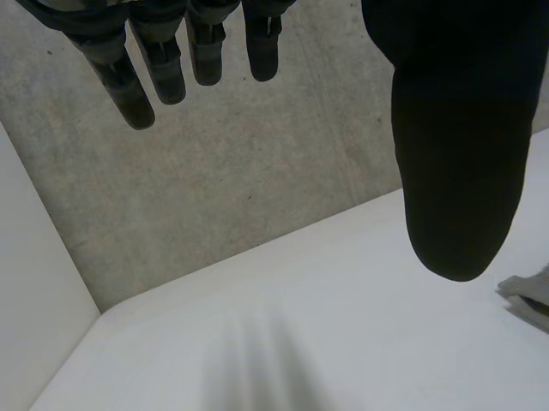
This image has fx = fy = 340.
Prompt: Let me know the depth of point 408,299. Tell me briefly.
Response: Its depth is about 36.7 cm.

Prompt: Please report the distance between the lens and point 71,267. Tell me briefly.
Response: Roughly 61.7 cm from the viewpoint.

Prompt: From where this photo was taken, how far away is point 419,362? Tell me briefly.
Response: 27.9 cm, roughly.

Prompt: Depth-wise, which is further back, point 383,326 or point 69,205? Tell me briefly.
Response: It would be point 69,205.

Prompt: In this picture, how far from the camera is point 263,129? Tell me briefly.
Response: Depth: 66.1 cm.

